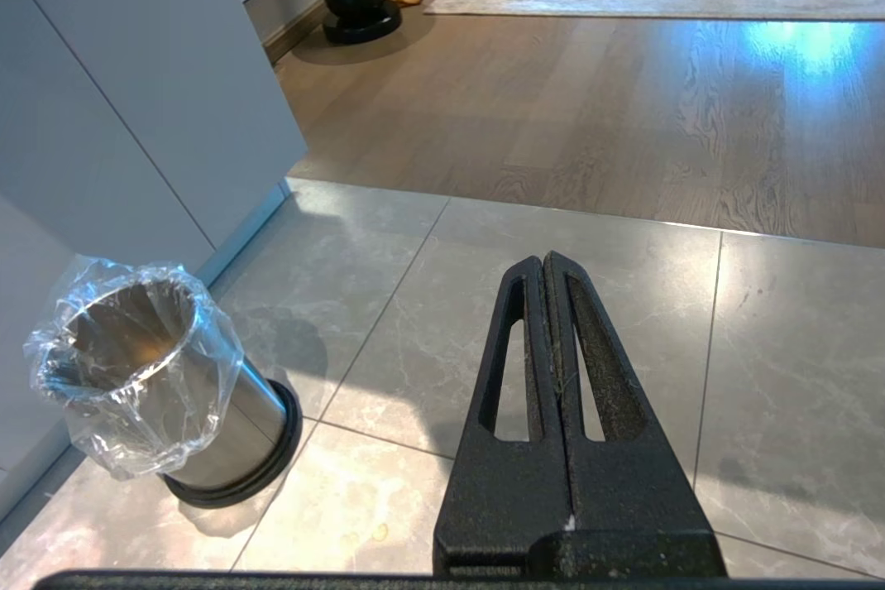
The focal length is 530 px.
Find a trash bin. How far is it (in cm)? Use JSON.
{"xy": [177, 413], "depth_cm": 63.1}
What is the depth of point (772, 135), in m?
1.223
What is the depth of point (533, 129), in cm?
134.3
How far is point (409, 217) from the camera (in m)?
1.172
